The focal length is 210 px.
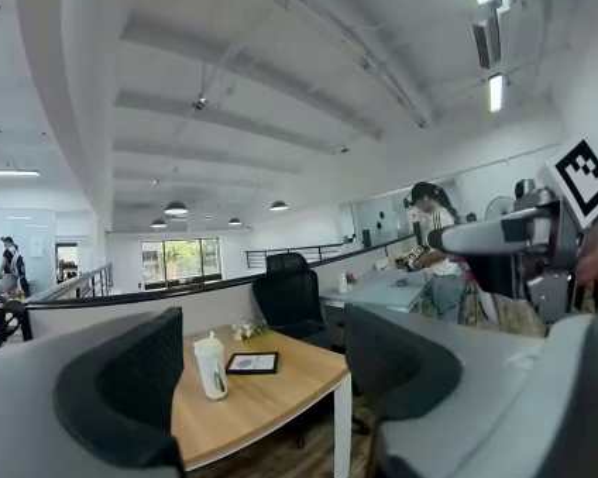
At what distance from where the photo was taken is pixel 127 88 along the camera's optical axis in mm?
2111

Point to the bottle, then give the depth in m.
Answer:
(213, 365), 0.569 m

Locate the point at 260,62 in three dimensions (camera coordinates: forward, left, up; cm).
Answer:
(234.2, 48.4, 247.1)

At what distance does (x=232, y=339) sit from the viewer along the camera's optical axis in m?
1.065

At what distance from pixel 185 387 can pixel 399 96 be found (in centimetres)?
452.3

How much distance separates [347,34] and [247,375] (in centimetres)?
307.4

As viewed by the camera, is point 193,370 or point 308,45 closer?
point 193,370

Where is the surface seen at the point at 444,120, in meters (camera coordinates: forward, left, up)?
(4.171, -3.585, 2.670)

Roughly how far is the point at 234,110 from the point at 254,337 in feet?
12.994

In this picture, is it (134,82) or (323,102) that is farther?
(323,102)

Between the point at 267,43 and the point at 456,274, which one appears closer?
the point at 456,274

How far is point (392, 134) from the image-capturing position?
513.5 cm

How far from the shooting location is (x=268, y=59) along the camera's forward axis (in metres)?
2.311

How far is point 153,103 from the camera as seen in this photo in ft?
8.565

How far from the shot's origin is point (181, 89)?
2.545 m

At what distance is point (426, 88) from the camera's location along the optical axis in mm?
3159

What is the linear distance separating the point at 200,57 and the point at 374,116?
12.855 feet

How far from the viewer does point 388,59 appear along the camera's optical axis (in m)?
2.285
